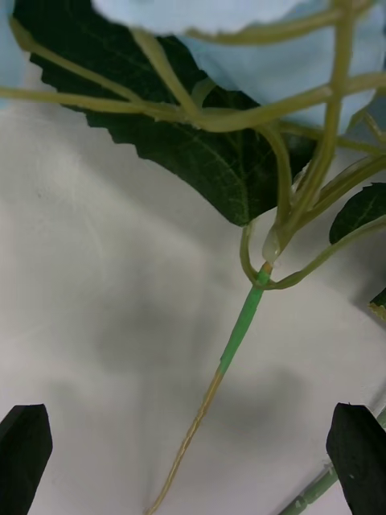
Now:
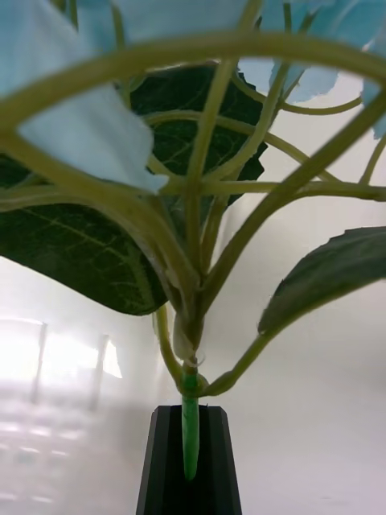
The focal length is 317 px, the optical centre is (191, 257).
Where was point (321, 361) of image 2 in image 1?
[85, 332]
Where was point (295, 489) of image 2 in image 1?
out of view
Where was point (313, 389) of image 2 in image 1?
[53, 384]
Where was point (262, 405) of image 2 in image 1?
out of view
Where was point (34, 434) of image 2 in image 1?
out of view
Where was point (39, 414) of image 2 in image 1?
out of view
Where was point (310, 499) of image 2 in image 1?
out of view
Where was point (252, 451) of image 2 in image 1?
out of view
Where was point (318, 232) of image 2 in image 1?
out of view
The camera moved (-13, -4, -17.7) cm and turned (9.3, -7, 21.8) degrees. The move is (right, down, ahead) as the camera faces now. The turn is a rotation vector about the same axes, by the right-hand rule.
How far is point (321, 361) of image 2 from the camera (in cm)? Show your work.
In image 1: (85, 332)
Lens distortion: small
With the camera's turn undone = (85, 332) rotated by (-9.3, 7, -21.8) degrees = (167, 414)
Disparity in x = 167 − 321 = -154 px
Pixels from centre = 167 − 191 = -24 px
Depth = (focal length × move right − pixels from centre × move ahead) ÷ disparity = (317 × (-13) − (-24) × (-17.7)) ÷ (-154) = (-4121 − 424.8) ÷ (-154) = -4545.8 ÷ (-154) = 29.5 cm
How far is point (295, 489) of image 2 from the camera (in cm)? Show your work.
In image 1: out of view, so can't triangulate
Depth by eye ≈ 31.9 cm
